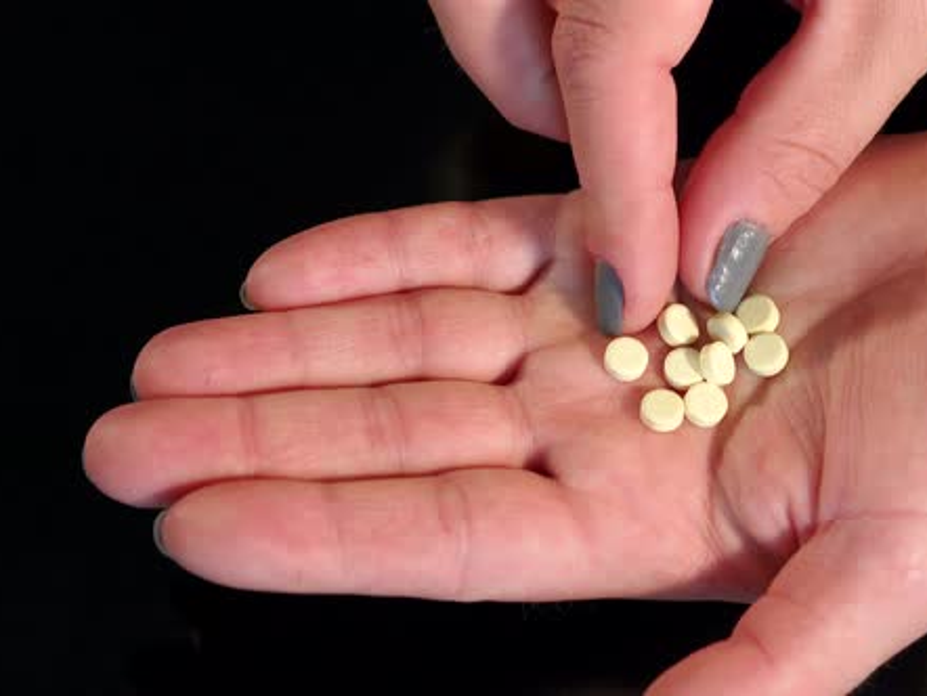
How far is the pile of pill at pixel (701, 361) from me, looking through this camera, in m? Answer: Roughly 0.340 m
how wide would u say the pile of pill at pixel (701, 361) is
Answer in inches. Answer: Roughly 1.1 in
